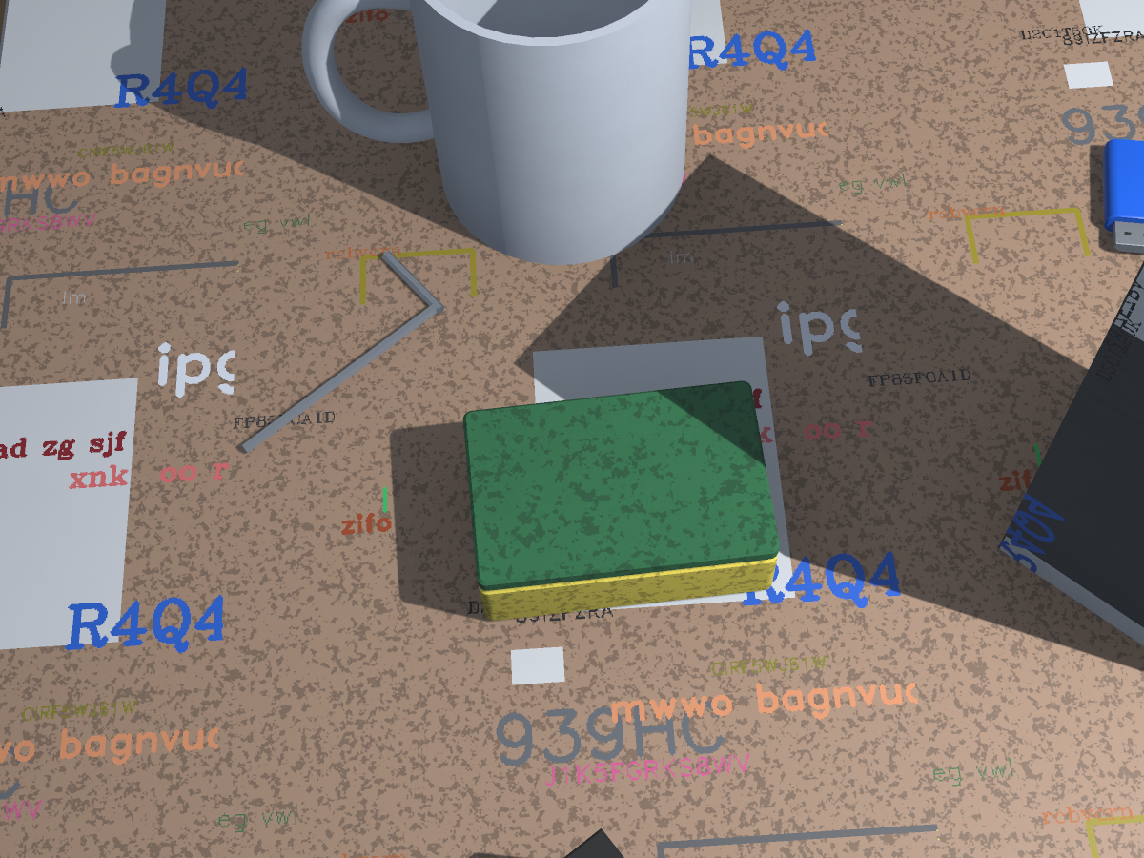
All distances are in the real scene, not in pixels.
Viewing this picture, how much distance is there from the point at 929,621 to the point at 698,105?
203 mm

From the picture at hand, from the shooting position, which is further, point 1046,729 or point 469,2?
point 469,2

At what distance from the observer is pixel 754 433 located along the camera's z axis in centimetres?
48.1

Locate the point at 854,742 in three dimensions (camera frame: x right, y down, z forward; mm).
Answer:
(81, 90, 470)

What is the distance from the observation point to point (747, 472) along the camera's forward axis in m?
0.475

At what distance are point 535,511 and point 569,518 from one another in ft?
0.033

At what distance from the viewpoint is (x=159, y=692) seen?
1.587 feet

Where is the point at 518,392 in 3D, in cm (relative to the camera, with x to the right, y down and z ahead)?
(-1.7, -1.2, 52.5)

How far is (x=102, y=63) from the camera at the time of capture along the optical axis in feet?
1.947

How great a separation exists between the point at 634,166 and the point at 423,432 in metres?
0.107

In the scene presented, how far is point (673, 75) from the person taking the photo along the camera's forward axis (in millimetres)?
492

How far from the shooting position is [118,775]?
47.3cm

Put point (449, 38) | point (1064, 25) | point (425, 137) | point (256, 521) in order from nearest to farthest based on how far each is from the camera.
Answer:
point (449, 38), point (256, 521), point (425, 137), point (1064, 25)

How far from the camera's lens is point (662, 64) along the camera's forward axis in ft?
1.571

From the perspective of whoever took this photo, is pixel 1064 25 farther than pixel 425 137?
Yes

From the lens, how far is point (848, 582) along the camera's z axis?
49.2cm

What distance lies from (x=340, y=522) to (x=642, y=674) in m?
0.105
